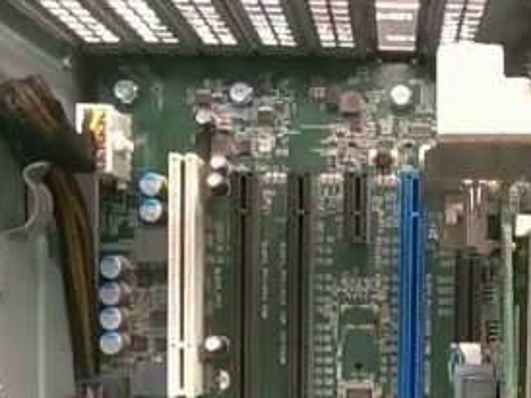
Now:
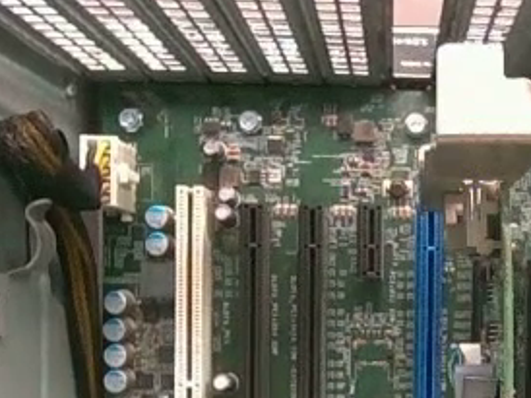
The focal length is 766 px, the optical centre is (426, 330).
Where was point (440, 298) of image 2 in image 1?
[424, 263]
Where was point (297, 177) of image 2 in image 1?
[286, 147]
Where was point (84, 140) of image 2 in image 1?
[80, 108]
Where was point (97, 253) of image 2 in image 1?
[93, 218]
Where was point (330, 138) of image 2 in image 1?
[318, 109]
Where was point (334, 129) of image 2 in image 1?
[322, 100]
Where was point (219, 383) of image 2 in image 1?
[211, 345]
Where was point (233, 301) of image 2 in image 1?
[225, 267]
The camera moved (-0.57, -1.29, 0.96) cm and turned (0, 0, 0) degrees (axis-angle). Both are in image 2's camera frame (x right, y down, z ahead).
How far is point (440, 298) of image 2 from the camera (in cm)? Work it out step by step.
In image 1: (424, 263)
Lens distortion: small
Corrected for the turn = (424, 263) rotated by (0, 0, 0) degrees = (424, 263)
Parallax in y = 263 − 298 = -35 px
Pixels from centre = 263 − 330 = -67 px
Depth = (focal length × move down − pixels from centre × move ahead) ÷ parallax = (766 × (-1.29) − (-67) × 0.96) ÷ (-35) = (-988.14 − (-64.32)) ÷ (-35) = -923.82 ÷ (-35) = 26.4 cm
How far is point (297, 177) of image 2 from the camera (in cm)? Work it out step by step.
In image 1: (286, 147)
Lens distortion: small
Corrected for the turn = (286, 147) rotated by (0, 0, 0) degrees = (286, 147)
Parallax in y = 147 − 177 = -30 px
Pixels from centre = 147 − 330 = -183 px
Depth = (focal length × move down − pixels from centre × move ahead) ÷ parallax = (766 × (-1.29) − (-183) × 0.96) ÷ (-30) = (-988.14 − (-175.68)) ÷ (-30) = -812.46 ÷ (-30) = 27.1 cm
